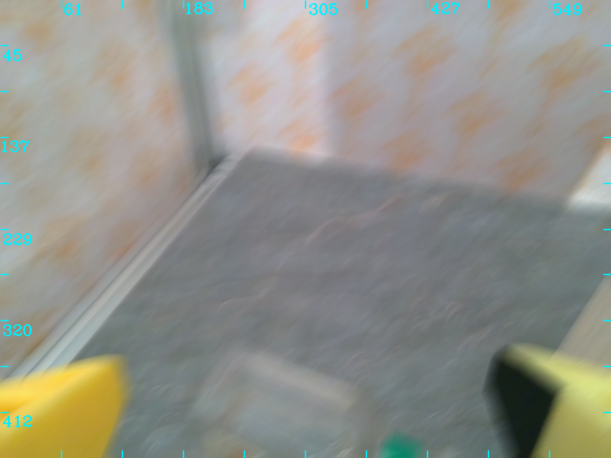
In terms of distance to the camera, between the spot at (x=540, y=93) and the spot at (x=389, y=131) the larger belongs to the spot at (x=389, y=131).
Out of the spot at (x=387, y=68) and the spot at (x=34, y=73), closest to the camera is the spot at (x=34, y=73).
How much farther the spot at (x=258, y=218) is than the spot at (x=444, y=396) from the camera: 6.3 inches.
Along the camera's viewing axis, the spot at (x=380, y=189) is 19.4 inches out.
